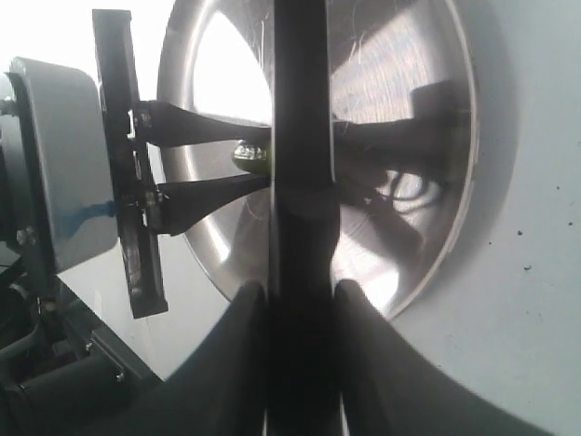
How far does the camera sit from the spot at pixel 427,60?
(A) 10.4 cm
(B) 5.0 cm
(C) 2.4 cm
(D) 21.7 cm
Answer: D
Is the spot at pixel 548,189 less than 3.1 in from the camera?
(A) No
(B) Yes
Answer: A
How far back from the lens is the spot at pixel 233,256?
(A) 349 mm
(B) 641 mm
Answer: A
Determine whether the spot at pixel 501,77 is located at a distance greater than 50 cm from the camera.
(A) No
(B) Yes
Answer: A
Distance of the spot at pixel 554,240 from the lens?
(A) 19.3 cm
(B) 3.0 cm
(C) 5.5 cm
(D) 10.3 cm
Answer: A
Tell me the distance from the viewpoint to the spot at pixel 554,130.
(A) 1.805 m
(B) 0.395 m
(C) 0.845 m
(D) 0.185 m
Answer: D
